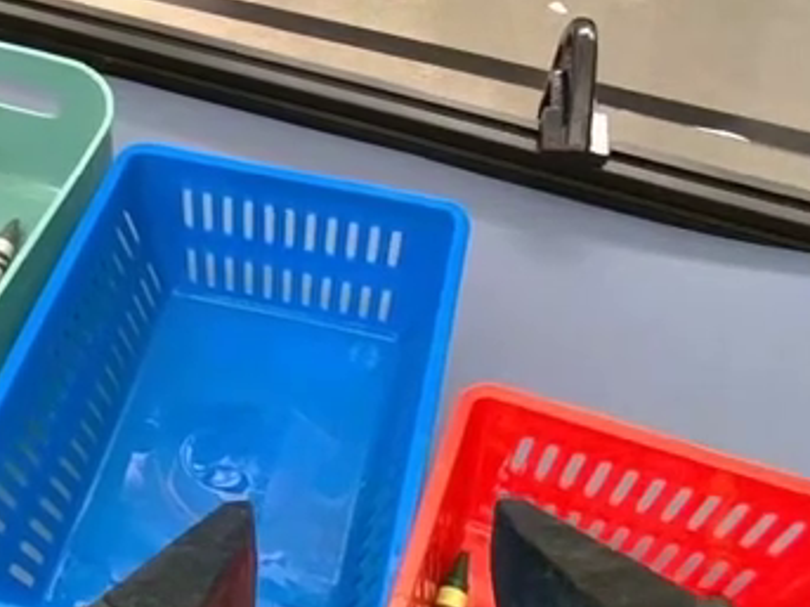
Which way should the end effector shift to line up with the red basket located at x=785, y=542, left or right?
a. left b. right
b.
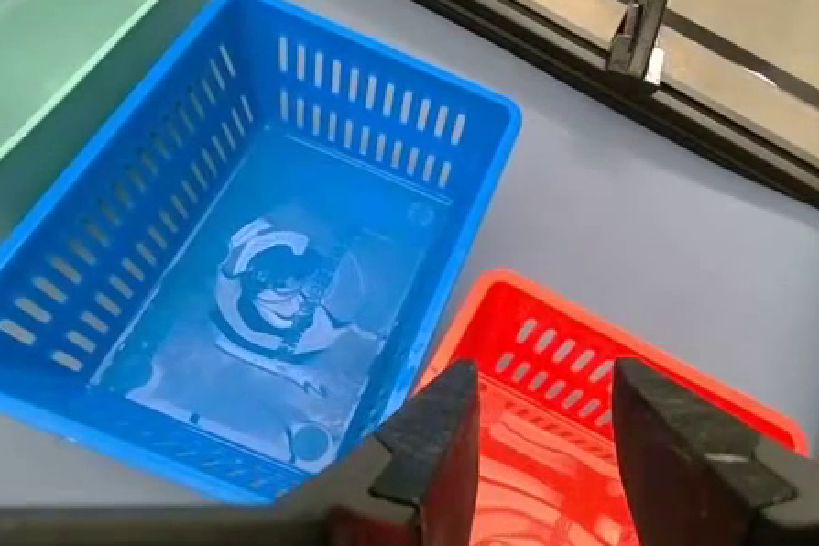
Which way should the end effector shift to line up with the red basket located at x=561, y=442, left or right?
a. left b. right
b.
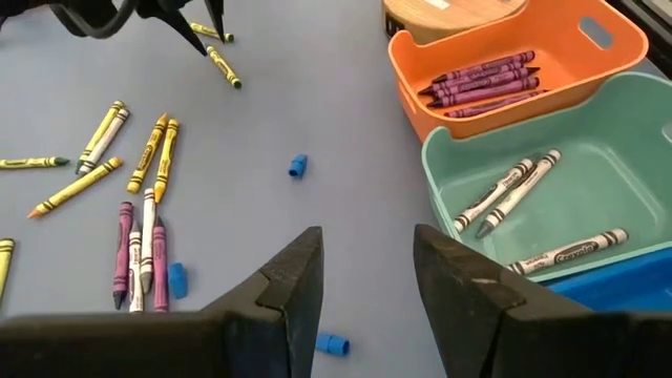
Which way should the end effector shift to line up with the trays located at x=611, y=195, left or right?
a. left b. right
b.
